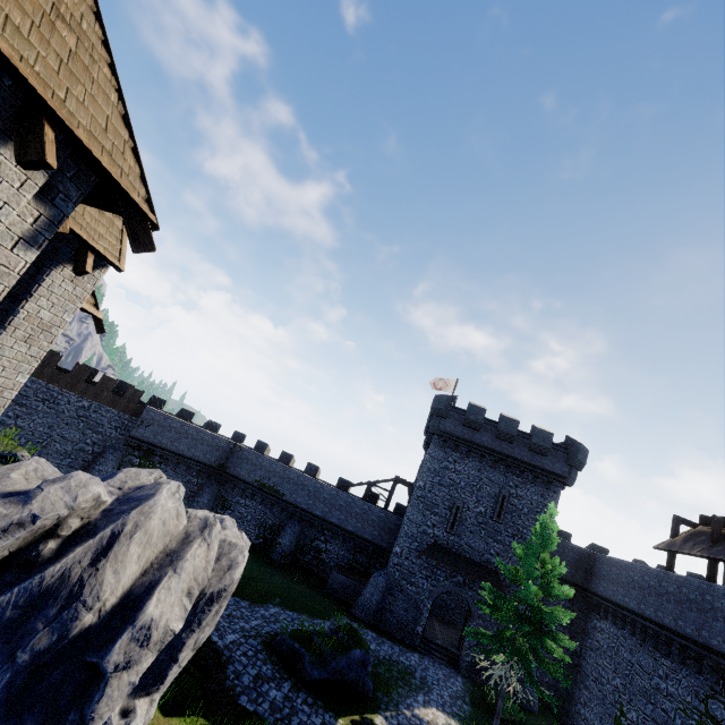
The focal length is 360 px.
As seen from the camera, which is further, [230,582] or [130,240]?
[230,582]

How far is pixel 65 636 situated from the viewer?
4.58m

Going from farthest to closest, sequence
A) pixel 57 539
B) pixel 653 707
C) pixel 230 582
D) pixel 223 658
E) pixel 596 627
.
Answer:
pixel 596 627, pixel 653 707, pixel 223 658, pixel 230 582, pixel 57 539

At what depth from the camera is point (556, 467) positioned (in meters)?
26.8

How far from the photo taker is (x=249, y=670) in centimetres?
1329

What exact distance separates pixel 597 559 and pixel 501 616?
12.8m

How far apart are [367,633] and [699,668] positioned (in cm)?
1612

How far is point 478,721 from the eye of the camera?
17.7 meters

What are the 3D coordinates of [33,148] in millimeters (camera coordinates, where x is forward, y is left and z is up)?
(3672, 3333, 2163)

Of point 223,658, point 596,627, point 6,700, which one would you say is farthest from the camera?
point 596,627

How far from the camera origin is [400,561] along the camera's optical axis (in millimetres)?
26109

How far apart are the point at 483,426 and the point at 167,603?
2623 centimetres

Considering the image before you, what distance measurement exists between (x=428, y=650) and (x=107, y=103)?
3065cm

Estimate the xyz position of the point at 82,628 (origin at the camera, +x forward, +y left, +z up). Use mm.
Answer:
(4703, 3638, -3447)

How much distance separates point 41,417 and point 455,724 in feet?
105

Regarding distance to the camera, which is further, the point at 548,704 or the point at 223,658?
the point at 548,704

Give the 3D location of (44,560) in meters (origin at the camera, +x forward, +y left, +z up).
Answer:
(4.93, 4.32, -2.69)

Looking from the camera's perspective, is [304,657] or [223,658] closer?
[223,658]

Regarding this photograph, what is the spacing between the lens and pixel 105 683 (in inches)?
175

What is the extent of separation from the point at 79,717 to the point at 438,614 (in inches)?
1334

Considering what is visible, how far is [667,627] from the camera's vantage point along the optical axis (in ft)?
59.0

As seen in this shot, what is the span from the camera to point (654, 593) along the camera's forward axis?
1969 cm

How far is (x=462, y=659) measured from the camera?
77.4 feet
